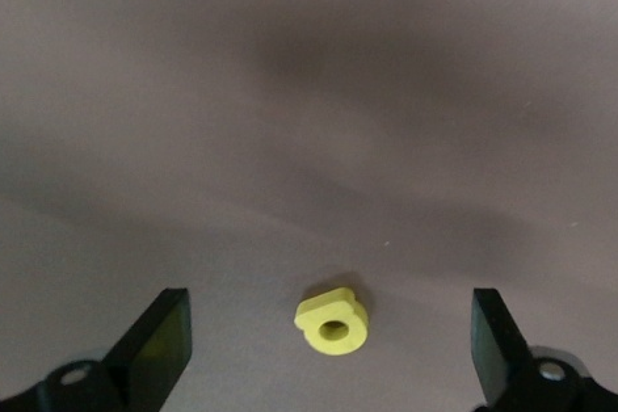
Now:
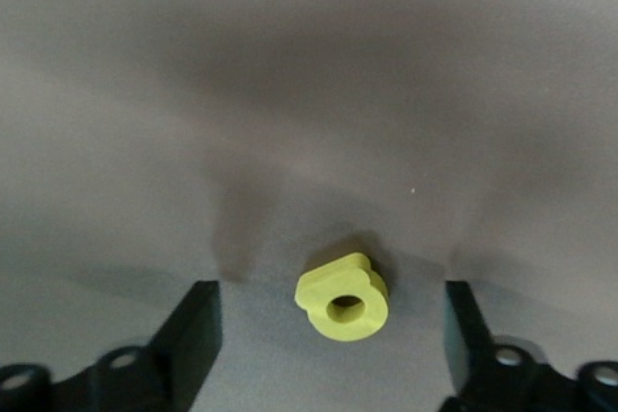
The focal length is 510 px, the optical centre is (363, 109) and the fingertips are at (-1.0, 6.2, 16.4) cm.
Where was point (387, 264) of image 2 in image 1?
[367, 296]
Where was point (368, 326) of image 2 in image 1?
[351, 343]
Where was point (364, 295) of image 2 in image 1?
[348, 320]
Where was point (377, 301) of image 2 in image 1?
[358, 325]
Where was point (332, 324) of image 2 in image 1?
[323, 342]
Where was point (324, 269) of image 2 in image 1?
[317, 299]
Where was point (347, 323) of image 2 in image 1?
[335, 341]
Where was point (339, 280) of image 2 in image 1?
[329, 309]
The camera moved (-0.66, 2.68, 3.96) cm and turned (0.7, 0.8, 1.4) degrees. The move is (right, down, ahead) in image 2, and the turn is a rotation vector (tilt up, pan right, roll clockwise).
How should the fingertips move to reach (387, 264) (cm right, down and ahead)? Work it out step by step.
In image 1: (367, 296)
Lens distortion: small
With the camera's turn undone = (367, 296) rotated by (-0.7, -0.8, -1.4) degrees = (365, 303)
Shift in y = 303 − 264 = 39 px
Pixels from centre = 303 − 109 = 194 px
Depth = (focal length × move down − pixels from centre × move ahead) / shift = (510 × 2.68 − 194 × 3.96) / 39 = (1366.8 − 768.24) / 39 = 598.56 / 39 = 15.3 cm
Right of the camera = (x − centre x) × depth / focal length = (387 − 363) × 15.3 / 510 = 0.7 cm
Down from the camera = (y − centre y) × depth / focal length = (264 − 109) × 15.3 / 510 = 4.7 cm
From the fingertips = (right, down, depth) − fingertips = (0.7, 4.7, 15.3) − (-1.0, 6.2, 16.4) = (1.7, -1.5, -1.1) cm
Is that point where the fingertips would close? maybe
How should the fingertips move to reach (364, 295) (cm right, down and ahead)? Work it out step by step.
In image 1: (348, 320)
Lens distortion: small
With the camera's turn undone = (348, 320) rotated by (-0.7, -0.8, -1.4) degrees = (346, 328)
Shift in y = 328 − 295 = 33 px
Pixels from centre = 328 − 109 = 219 px
Depth = (focal length × move down − pixels from centre × move ahead) / shift = (510 × 2.68 − 219 × 3.96) / 33 = (1366.8 − 867.24) / 33 = 499.56 / 33 = 15.1 cm
Right of the camera = (x − centre x) × depth / focal length = (364 − 363) × 15.1 / 510 = 0.0 cm
Down from the camera = (y − centre y) × depth / focal length = (295 − 109) × 15.1 / 510 = 5.5 cm
From the fingertips = (right, down, depth) − fingertips = (0.0, 5.5, 15.1) − (-1.0, 6.2, 16.4) = (1.0, -0.7, -1.3) cm
Is that point where the fingertips would close? yes
